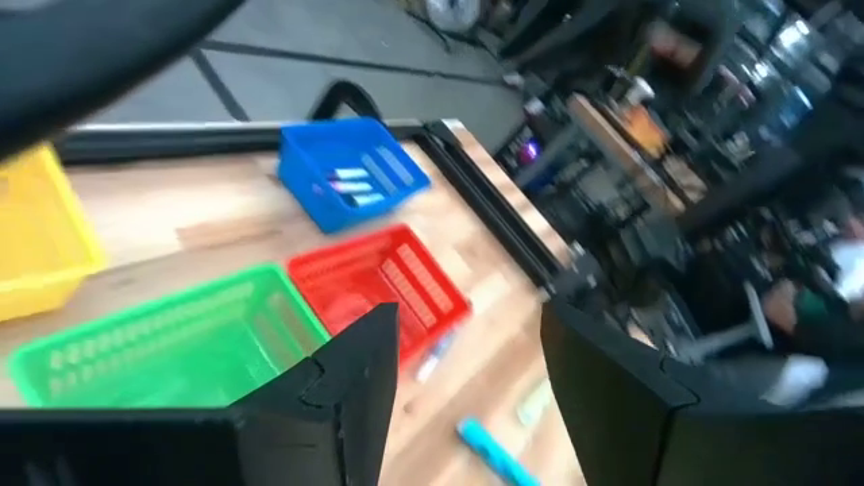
Q1. Does the red basket located at <380, 269> sit on the left-hand side of the gripper in this picture? Answer yes or no.
A1. Yes

Q2. How far is the blue basket located at <328, 147> from where the fingertips are? (in millimeters)
A2. 441mm

Q3. how far do I still have to push forward to be even with the red basket located at <380, 269>
(in millimeters)
A3. 331mm

